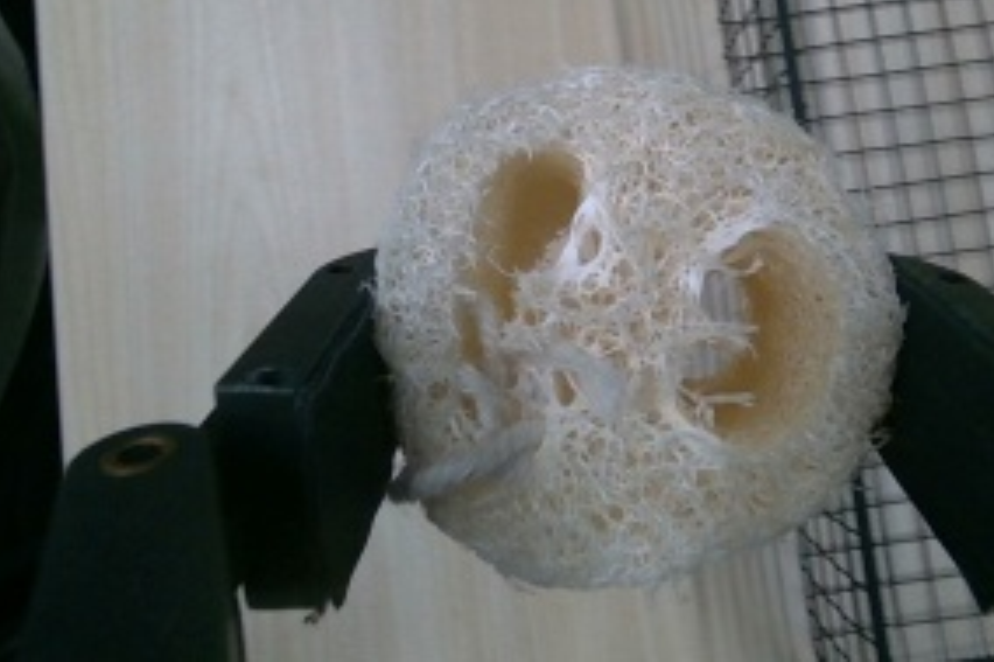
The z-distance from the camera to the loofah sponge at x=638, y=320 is 7.2 centimetres.
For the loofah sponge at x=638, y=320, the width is 5.2 centimetres.
